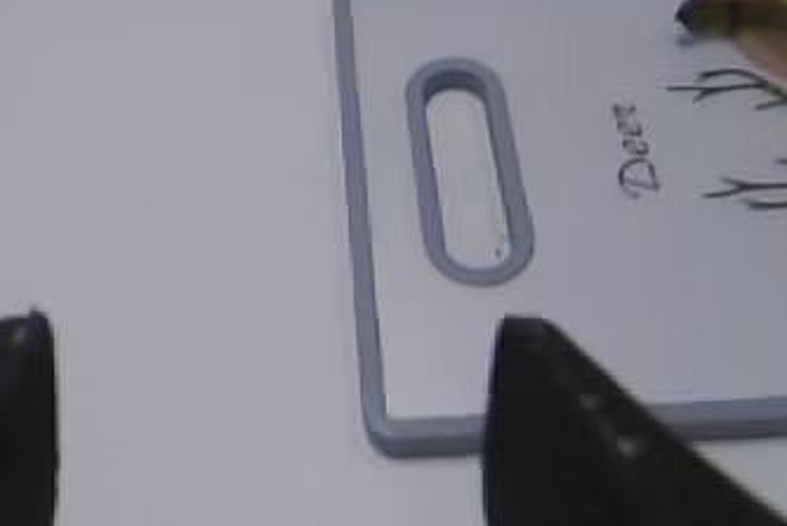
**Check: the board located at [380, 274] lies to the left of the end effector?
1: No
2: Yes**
1: No

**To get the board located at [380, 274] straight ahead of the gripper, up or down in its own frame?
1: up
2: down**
2: down

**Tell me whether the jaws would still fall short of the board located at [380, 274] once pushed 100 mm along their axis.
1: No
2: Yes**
2: Yes

